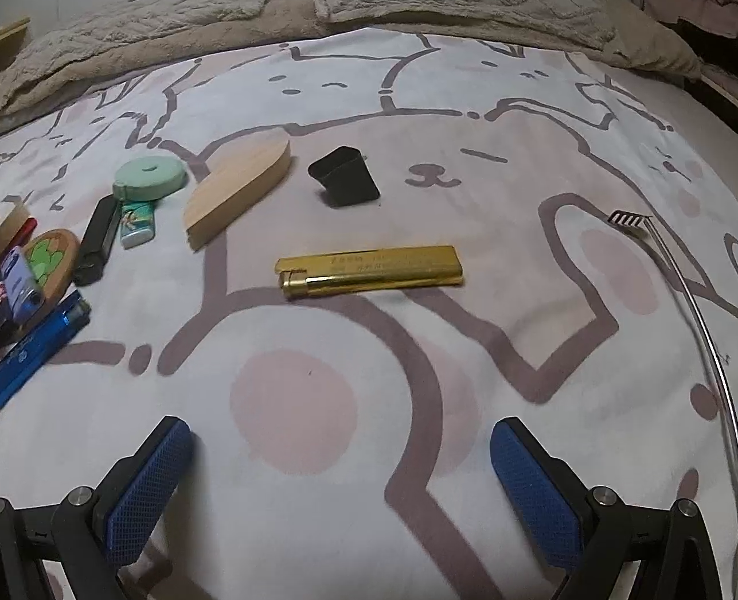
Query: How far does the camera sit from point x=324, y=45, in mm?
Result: Somewhere near 382 millimetres.
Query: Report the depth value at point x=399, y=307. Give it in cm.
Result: 13.9 centimetres.
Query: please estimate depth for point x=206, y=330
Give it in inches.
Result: Somewhere near 5.2 inches.
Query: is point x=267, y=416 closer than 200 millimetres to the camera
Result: Yes
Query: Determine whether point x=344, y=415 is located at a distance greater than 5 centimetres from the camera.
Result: Yes
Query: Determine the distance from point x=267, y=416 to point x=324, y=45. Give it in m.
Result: My estimate is 0.469 metres.
